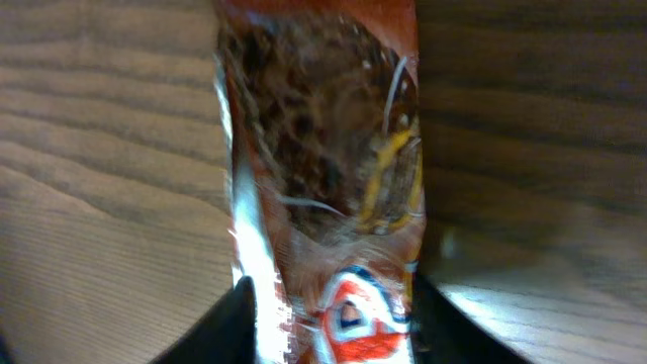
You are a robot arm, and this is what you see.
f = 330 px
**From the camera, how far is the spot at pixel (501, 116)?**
I'd estimate 7.4 centimetres.

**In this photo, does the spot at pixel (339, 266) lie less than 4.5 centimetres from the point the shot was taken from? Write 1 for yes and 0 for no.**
0

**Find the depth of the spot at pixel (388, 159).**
Roughly 7.2 centimetres from the viewpoint.

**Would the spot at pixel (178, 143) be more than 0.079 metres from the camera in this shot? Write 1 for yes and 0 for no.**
1

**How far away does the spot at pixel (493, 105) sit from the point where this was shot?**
7.4 centimetres, roughly.

